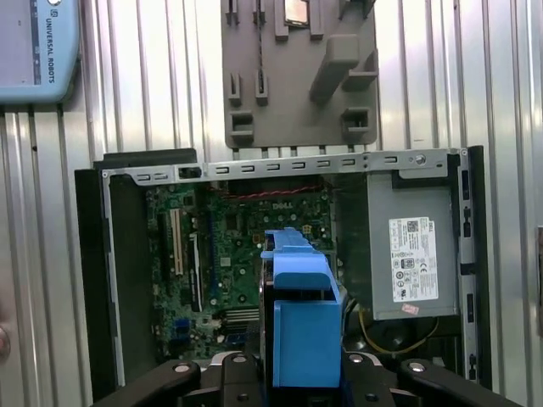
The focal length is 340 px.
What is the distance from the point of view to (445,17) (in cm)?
46.8

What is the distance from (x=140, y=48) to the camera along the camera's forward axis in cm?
46.3

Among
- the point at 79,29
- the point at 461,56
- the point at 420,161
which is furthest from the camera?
the point at 461,56

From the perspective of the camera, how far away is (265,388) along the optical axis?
105 millimetres

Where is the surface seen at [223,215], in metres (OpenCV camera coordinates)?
(-0.061, 0.011, 0.451)

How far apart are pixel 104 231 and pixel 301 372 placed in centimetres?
24.8

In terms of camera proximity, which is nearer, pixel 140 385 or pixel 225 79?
pixel 140 385

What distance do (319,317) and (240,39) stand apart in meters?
0.442

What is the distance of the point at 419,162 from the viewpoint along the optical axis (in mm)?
298

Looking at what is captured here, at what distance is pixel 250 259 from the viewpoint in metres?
0.451

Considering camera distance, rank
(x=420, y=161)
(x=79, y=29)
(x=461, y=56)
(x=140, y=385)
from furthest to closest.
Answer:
(x=461, y=56) > (x=79, y=29) > (x=420, y=161) > (x=140, y=385)

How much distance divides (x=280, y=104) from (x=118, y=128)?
227 mm

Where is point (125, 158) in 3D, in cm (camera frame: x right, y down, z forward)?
(-13.7, -4.6, 31.9)

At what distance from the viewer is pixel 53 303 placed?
470mm

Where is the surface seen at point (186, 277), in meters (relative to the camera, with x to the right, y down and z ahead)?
(-0.112, 0.095, 0.452)

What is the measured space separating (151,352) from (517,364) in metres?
0.511

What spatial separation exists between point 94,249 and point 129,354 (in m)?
0.111

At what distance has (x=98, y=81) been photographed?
46.3 cm

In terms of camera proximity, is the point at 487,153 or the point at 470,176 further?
the point at 487,153

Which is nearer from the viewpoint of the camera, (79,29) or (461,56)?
(79,29)

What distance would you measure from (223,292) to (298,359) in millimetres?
361

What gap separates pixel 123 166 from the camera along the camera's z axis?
0.303 meters

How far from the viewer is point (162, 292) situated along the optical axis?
453 mm
